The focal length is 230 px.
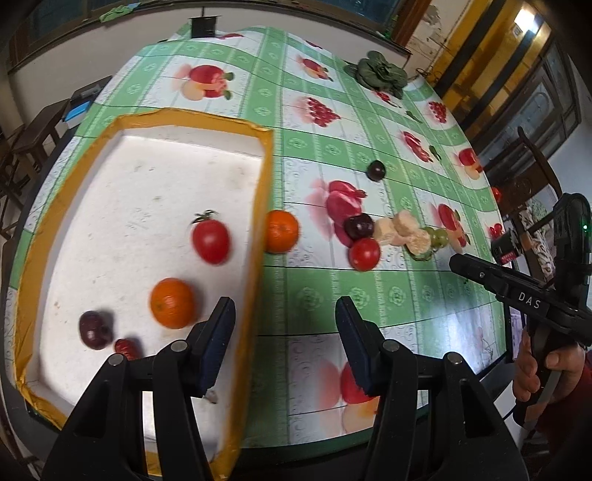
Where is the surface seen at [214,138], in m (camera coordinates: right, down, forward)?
(-0.074, -0.110, 0.216)

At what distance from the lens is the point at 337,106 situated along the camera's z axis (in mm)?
352

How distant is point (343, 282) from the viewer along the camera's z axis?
20.2 cm

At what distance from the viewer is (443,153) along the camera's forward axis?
41.5 cm

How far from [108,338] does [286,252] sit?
167 millimetres

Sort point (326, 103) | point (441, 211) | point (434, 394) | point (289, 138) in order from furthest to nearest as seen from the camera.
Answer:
point (326, 103)
point (441, 211)
point (289, 138)
point (434, 394)

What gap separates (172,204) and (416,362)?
0.210m

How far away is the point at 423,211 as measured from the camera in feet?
0.931

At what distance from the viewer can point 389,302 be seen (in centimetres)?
20.6

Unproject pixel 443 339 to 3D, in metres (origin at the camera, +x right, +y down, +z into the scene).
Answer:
(0.185, 0.113, 0.202)

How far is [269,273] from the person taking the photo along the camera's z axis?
0.621 ft

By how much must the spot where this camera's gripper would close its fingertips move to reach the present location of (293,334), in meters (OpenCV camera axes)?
(0.007, 0.038, 0.041)

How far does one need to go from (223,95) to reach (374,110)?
0.308 metres

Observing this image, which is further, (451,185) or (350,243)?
(451,185)

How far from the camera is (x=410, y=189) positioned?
0.973 feet

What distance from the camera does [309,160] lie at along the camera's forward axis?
0.262 metres

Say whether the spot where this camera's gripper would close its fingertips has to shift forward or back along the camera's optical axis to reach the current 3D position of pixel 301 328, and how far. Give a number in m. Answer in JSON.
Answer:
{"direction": "forward", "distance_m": 0.045}

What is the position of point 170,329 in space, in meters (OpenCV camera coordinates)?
(-0.086, 0.065, 0.146)

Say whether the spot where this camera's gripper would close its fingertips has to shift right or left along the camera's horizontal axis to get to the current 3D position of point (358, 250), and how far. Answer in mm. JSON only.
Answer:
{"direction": "right", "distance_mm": 66}

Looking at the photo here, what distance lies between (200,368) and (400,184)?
0.328 meters

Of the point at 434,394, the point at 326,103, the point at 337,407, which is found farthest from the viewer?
the point at 326,103

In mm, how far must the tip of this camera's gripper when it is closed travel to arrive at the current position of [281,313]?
51

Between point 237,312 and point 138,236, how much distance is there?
4.23 inches

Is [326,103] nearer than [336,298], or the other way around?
[336,298]

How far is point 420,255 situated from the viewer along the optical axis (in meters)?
0.240

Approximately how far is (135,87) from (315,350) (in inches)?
15.51

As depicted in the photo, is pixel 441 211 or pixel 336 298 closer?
pixel 336 298
